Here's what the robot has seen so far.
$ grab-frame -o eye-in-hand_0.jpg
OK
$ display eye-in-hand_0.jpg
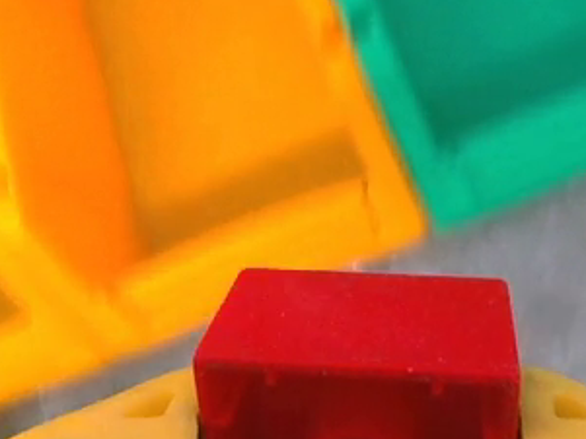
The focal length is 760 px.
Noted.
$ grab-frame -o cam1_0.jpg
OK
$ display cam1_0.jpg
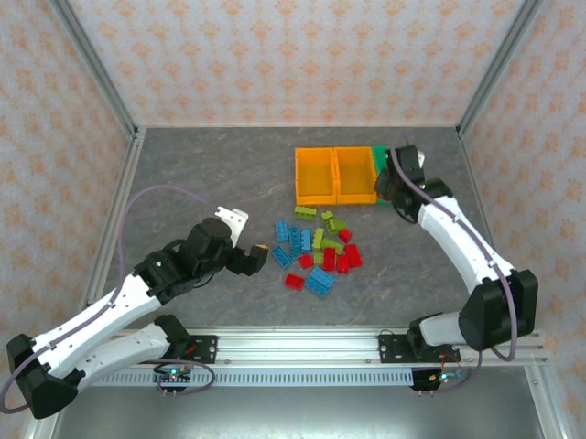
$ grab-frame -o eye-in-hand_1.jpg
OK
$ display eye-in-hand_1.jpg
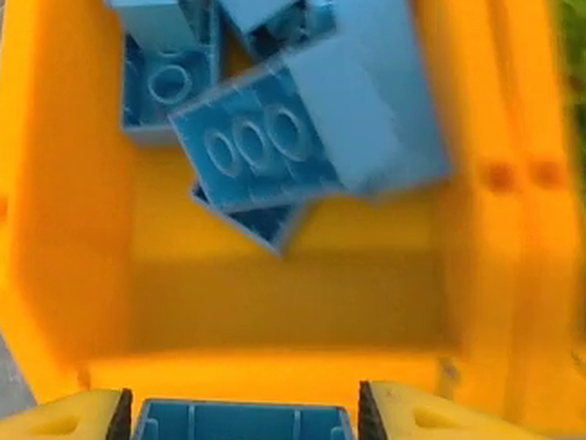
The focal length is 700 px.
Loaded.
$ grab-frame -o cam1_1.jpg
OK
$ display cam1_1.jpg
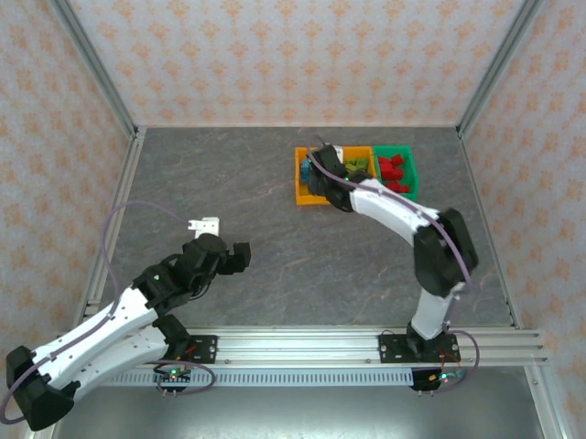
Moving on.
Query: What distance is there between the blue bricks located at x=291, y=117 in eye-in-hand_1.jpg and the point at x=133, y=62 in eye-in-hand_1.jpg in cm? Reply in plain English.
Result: Close to 7.3 cm.
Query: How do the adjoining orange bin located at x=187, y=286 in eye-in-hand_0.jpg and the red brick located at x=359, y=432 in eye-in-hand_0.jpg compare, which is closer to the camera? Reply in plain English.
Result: Pretty sure it's the red brick.
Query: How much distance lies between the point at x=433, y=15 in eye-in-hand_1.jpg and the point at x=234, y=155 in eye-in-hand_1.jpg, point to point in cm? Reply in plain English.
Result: The distance is about 6.4 cm.
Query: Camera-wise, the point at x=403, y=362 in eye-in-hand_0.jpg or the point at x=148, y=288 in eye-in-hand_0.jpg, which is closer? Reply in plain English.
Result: The point at x=403, y=362 in eye-in-hand_0.jpg, by the look of it.
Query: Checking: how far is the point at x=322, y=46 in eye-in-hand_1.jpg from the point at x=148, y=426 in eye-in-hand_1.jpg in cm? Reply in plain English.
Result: They're about 12.1 cm apart.
